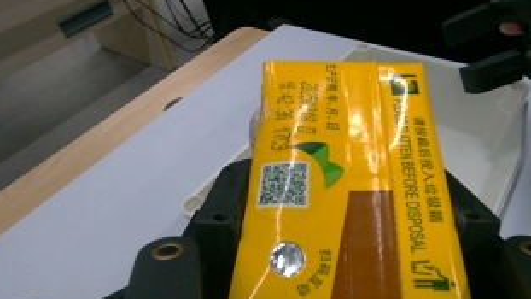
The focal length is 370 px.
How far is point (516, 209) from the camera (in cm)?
35.2
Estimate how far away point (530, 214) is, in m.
0.35
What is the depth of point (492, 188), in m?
0.36
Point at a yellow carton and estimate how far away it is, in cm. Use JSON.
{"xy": [349, 199], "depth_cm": 7.8}
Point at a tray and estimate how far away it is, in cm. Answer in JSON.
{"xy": [509, 122], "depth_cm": 36.0}
